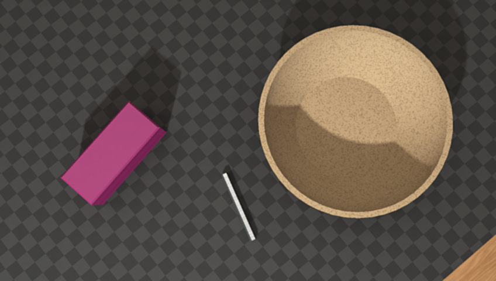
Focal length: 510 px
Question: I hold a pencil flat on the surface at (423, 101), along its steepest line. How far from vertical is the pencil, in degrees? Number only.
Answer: 38

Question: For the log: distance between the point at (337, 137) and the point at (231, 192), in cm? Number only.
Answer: 10

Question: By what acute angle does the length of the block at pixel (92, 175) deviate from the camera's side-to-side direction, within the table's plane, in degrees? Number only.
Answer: 49

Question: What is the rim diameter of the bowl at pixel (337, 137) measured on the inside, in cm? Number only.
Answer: 14

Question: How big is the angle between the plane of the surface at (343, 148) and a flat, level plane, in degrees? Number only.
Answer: 0

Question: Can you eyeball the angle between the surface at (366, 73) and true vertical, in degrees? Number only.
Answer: 47

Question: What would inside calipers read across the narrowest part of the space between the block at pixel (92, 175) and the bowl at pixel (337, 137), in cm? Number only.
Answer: 8

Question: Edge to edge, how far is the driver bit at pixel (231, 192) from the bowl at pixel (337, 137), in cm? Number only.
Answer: 4

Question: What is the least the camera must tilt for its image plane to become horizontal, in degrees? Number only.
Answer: 6

